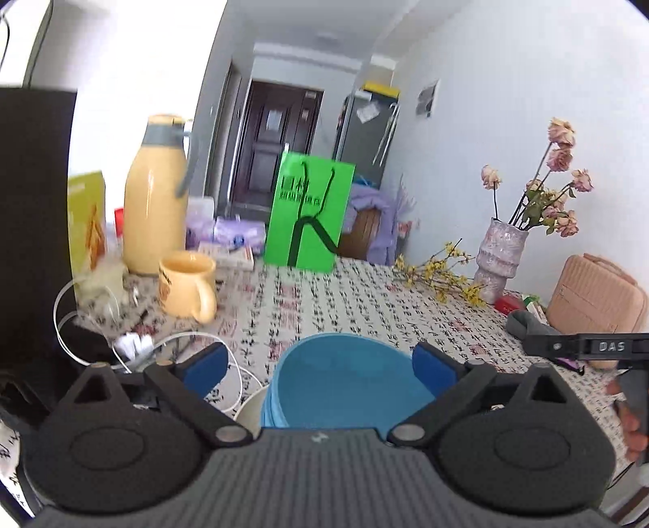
I want to know how far the spot at pixel (160, 60) is from the camera. (in mm) Write numbers in words.
=> Two thousand thirty millimetres
If you measured from the camera, would the spot at pixel (257, 98) or the spot at pixel (112, 457) be closer?
=> The spot at pixel (112, 457)
The spot at pixel (525, 111) — depth in mm? Write numbers in words.
=> One thousand thirty-five millimetres
Less than 1000 millimetres between the lens and the spot at pixel (183, 158)?
=> Yep
The spot at pixel (433, 194) is how far from the camera in mm? Write numbers in words.
=> One thousand nine hundred sixty-six millimetres
For the log: distance between the spot at pixel (160, 60) and the spot at pixel (525, 111) in mm? Write numbers in words.
=> Two thousand nine hundred twenty millimetres
Calculate the distance from the spot at pixel (183, 158) to the spot at pixel (112, 457). (in mm) Write numbers in words.
=> Five hundred forty-seven millimetres
What's the depth of the spot at pixel (306, 300) in this frame in mm? Write numbers in words.
=> Five hundred eighty-four millimetres
